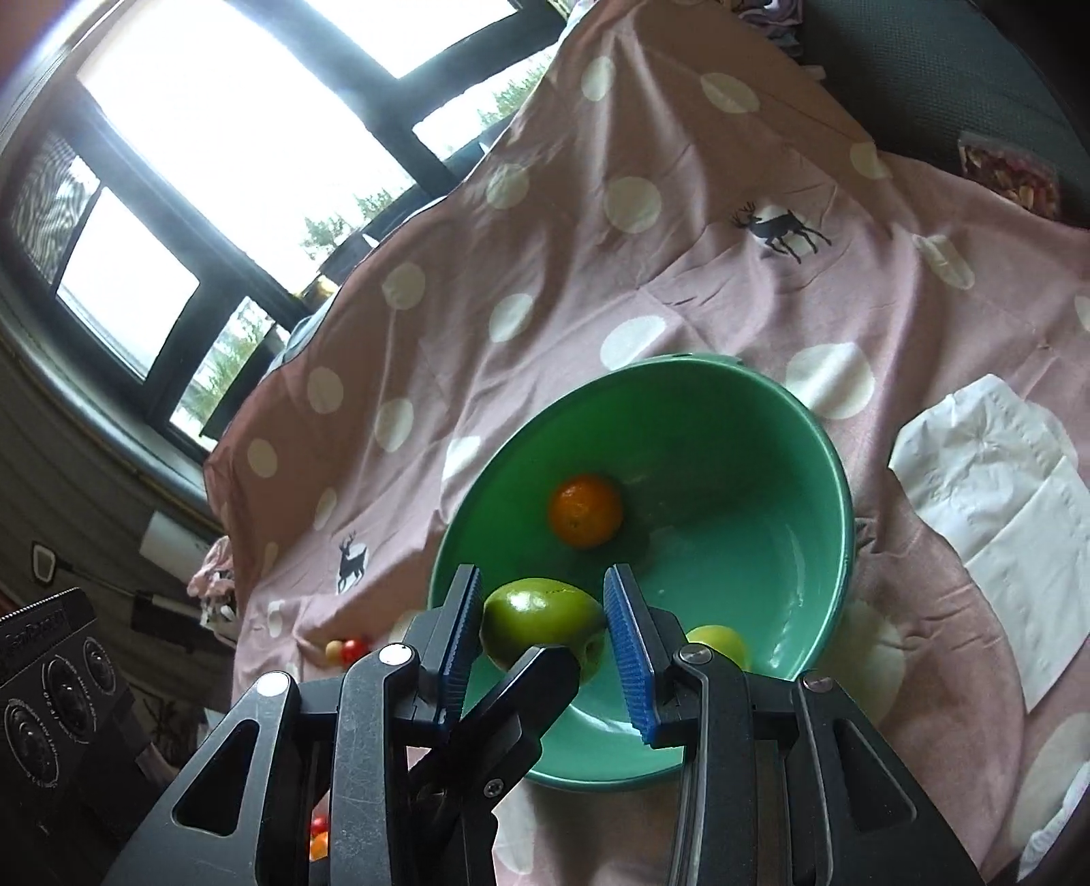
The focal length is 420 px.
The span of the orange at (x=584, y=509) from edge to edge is 4.5 cm.
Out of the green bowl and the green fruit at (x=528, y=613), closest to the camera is the green fruit.
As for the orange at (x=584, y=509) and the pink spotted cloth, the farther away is the pink spotted cloth.
